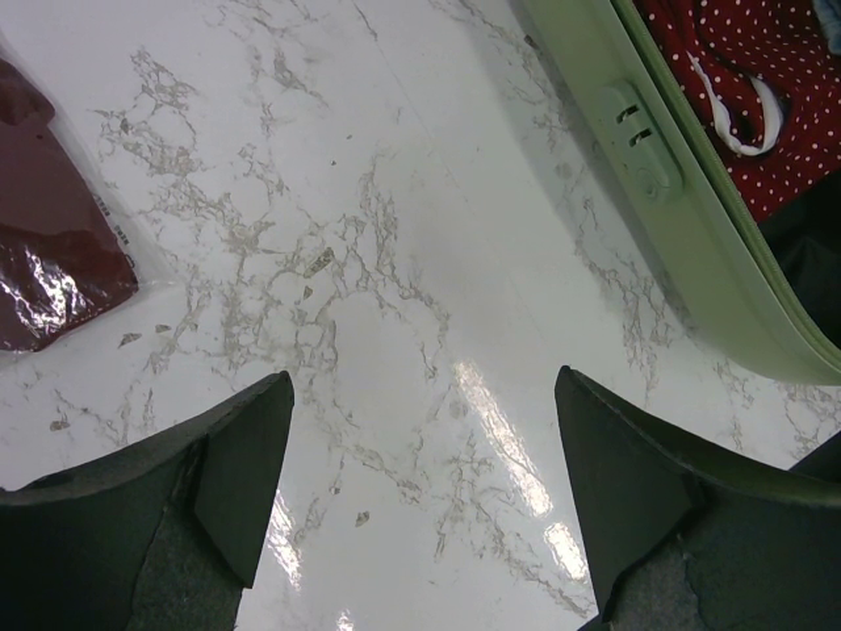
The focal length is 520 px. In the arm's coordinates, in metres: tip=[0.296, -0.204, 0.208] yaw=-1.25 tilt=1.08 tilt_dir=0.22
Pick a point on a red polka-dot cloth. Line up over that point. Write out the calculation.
Red polka-dot cloth: at (769, 40)
Spot straight below the gripper: (375, 400)
Gap right in the image ≈ 0.245 m
Gap up in the image ≈ 0.228 m
Image right, in the arm's axes = (cos(yaw), sin(yaw)) = (cos(-1.25), sin(-1.25)) = (0.315, -0.949)
Image up, in the arm's axes = (-sin(yaw), cos(yaw)) = (0.949, 0.315)
Move = gap right × image right + gap up × image up = 0.245 × (0.315, -0.949) + 0.228 × (0.949, 0.315) = (0.294, -0.161) m
Target = tip + move = (0.296, -0.204) + (0.294, -0.161) = (0.590, -0.365) m
Length of the move = √(0.294² + (-0.161)²) = 0.335 m
Lined up to begin with (within 0.02 m)? 0.335 ≥ 0.02, so no
